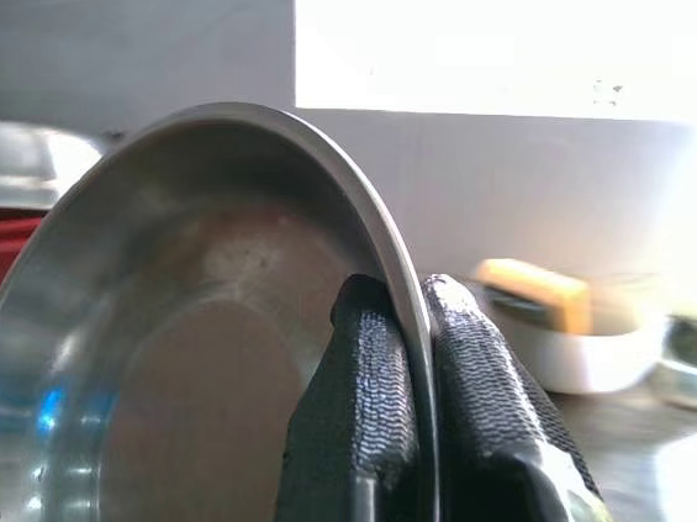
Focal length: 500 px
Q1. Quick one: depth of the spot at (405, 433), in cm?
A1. 6.1 cm

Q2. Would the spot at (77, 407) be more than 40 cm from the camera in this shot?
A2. no

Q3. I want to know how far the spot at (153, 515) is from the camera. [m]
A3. 0.150 m

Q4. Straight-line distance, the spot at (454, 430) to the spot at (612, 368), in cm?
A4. 29.2 cm

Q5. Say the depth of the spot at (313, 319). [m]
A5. 0.132 m

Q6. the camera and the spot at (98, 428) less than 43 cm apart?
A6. yes

